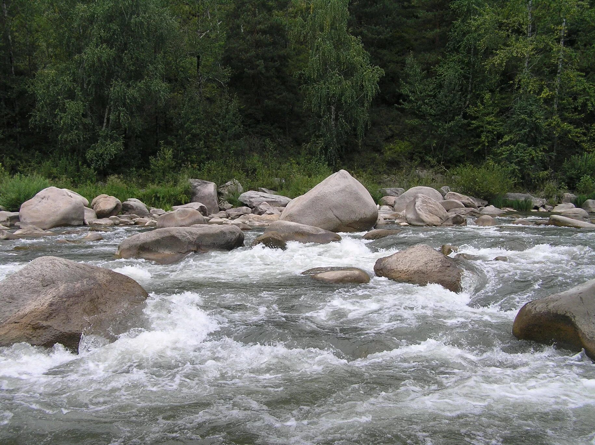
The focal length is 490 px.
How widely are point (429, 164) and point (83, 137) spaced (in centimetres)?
1770

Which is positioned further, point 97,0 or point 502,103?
point 502,103

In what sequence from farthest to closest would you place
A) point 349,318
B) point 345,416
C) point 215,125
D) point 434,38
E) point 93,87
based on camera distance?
point 434,38
point 215,125
point 93,87
point 349,318
point 345,416

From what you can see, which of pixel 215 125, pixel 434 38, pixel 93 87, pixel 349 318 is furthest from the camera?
pixel 434 38

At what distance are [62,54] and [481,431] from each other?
25.0 meters

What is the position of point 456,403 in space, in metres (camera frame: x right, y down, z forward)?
(1.25, 1.42, 3.88)

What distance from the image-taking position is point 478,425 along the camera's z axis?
3566 millimetres

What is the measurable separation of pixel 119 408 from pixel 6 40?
25955 millimetres

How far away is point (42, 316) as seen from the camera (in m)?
5.03

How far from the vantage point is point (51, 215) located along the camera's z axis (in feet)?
45.1

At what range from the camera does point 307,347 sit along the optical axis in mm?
5070

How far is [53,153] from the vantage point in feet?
75.3

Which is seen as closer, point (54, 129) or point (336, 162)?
point (54, 129)

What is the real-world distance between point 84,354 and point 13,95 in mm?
23316

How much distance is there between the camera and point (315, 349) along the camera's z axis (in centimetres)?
503

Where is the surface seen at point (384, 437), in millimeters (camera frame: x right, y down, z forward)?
(605, 1489, 3430)

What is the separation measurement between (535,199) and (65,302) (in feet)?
65.1

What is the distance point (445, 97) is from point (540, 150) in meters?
6.26

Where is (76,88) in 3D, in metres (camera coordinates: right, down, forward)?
(-9.44, -5.71, 21.12)

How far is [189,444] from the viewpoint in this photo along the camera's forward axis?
3338 millimetres

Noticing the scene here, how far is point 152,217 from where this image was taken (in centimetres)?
1641

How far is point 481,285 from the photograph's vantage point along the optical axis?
7.24 meters

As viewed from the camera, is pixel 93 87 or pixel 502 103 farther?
pixel 502 103
